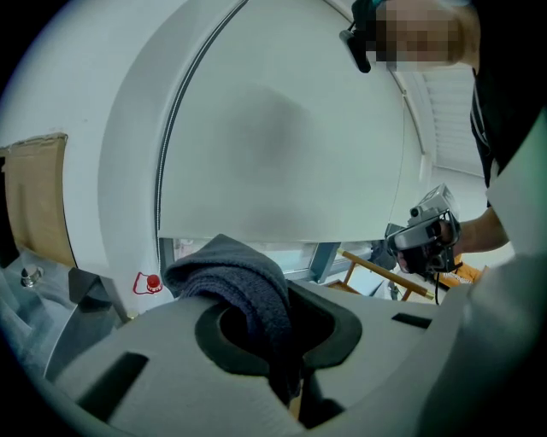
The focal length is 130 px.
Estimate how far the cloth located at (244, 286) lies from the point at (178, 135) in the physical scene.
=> Around 42.3 centimeters.
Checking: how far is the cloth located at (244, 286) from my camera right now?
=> Roughly 6.8 centimeters.
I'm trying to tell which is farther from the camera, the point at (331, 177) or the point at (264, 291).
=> I'd go with the point at (331, 177).
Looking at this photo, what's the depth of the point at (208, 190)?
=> It's about 36.1 centimeters away.
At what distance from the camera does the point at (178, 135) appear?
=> 28.0 centimeters.
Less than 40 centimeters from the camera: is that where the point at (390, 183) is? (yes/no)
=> no
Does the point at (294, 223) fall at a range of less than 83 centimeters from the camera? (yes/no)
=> yes
